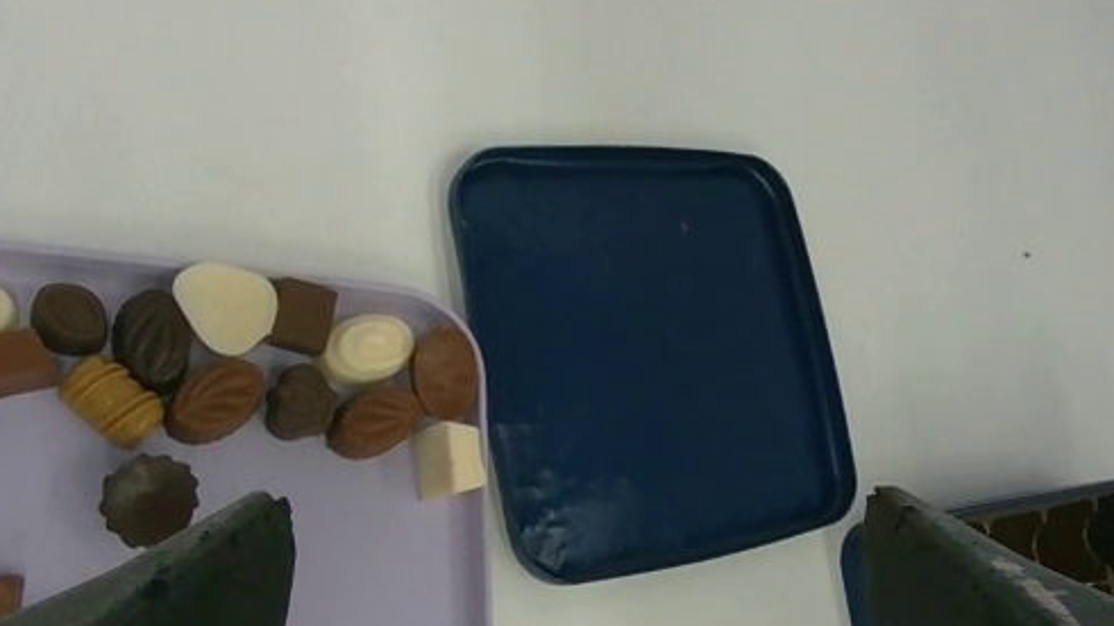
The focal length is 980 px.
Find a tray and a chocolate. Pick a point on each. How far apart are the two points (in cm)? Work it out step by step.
Tray: at (640, 293), depth: about 44.5 cm
Chocolate: at (1, 366), depth: about 29.9 cm
Gap across the image: about 20.7 cm
Depth gap = 44.5 - 29.9 = 14.6 cm
Straight-line distance = sqrt(gap across the image^2 + depth gap^2) = sqrt(20.7^2 + 14.6^2) = 25.3 cm
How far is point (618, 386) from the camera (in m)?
0.43
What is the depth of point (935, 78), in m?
0.59
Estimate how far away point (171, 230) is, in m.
0.35
